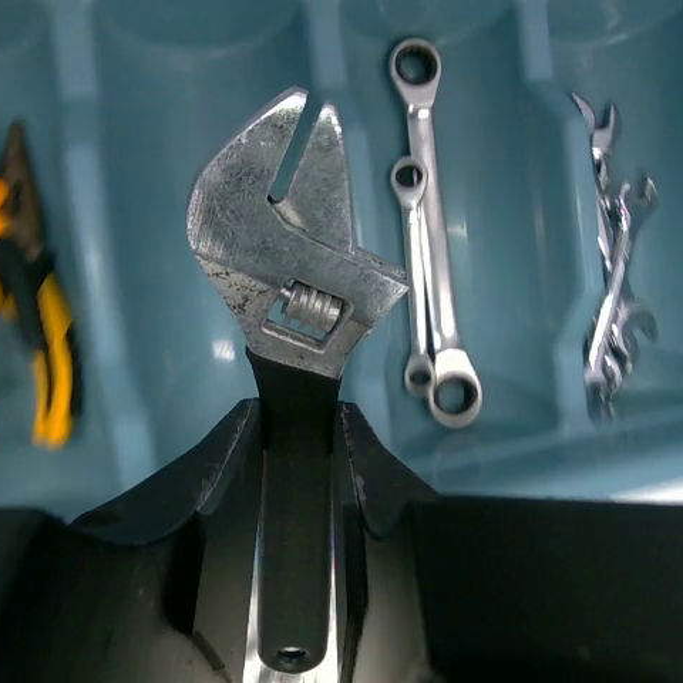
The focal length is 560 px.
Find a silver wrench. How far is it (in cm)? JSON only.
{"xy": [414, 57], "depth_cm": 32.8}
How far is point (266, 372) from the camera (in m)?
0.130
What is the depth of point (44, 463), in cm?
29.3
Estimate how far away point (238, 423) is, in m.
0.123
